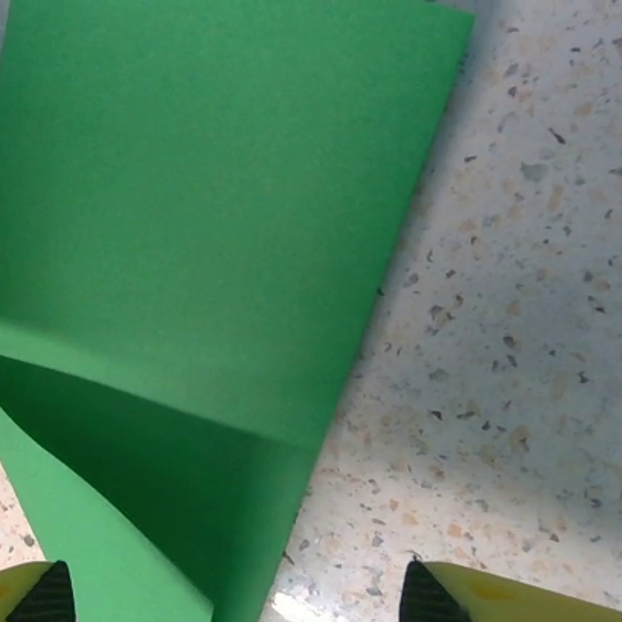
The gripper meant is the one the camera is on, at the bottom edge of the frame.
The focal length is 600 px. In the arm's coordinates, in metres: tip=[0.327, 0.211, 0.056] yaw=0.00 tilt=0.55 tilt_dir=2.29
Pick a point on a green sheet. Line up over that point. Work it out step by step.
Green sheet: pixel (197, 180)
Spot straight below the gripper: (314, 510)
Offset right in the picture: about -0.025 m
Offset up in the picture: about 0.076 m
Picture right, in the arm's axes = (cos(yaw), sin(yaw)) = (cos(0.00), sin(0.00)) = (1.000, 0.000)
Picture up, in the arm's axes = (-sin(yaw), cos(yaw)) = (0.000, 1.000)
Move = offset right * picture right + offset up * picture up = -0.025 * (1.000, 0.000) + 0.076 * (0.000, 1.000) = (-0.025, 0.076) m
Goal = tip + move = (0.327, 0.211) + (-0.025, 0.076) = (0.302, 0.287) m
Length of the move = sqrt((-0.025)^2 + 0.076^2) = 0.080 m
Lined up before moving (within 0.02 m)? 0.080 >= 0.02, so no
